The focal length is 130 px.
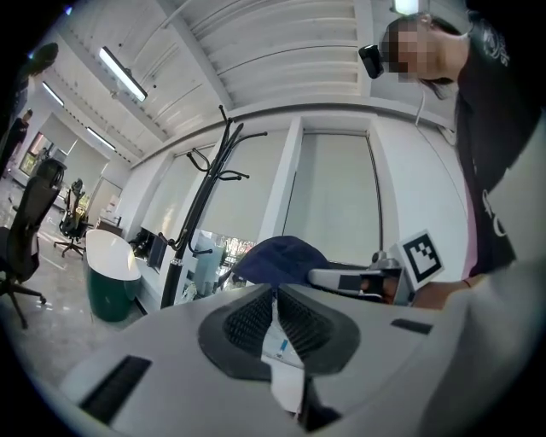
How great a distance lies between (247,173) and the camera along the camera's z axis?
1299mm

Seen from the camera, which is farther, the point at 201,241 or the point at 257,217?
the point at 201,241

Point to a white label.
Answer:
(279, 344)

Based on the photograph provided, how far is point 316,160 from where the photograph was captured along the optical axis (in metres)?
1.189

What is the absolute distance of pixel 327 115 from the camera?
1.145 metres

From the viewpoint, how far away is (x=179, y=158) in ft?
7.172

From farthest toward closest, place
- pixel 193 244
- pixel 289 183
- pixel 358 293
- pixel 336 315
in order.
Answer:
pixel 193 244 → pixel 289 183 → pixel 358 293 → pixel 336 315

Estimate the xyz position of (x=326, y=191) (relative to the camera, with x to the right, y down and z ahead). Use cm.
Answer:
(43.9, -23.4, 104.2)

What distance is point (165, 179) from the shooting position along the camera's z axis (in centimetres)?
203.3

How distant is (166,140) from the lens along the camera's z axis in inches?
80.32

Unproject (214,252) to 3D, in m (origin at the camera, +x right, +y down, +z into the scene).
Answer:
(-0.745, 0.412, 1.486)

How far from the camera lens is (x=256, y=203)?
3.677ft

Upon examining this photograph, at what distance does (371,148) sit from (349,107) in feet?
1.998

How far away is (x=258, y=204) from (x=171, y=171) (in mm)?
2316

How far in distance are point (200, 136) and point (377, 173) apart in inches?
105.12

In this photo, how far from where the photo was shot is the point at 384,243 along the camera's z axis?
76.3cm

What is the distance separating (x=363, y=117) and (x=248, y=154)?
1375 mm
